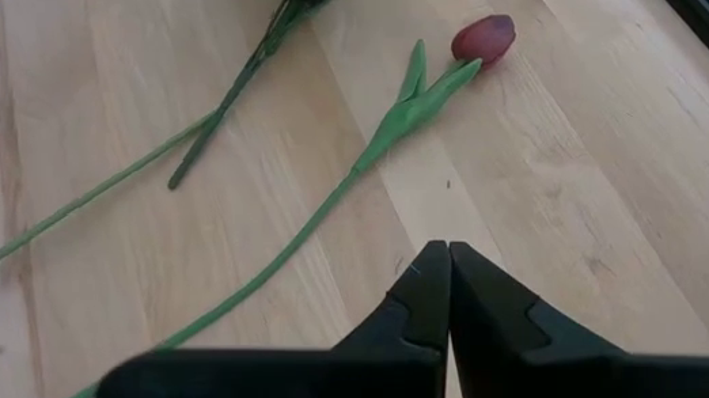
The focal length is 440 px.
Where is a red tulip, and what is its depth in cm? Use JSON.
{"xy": [484, 40], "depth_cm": 29.3}
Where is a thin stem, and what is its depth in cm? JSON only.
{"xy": [19, 242], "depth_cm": 22.3}
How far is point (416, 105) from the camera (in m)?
0.274
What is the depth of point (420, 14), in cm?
33.3
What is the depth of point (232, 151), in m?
0.263
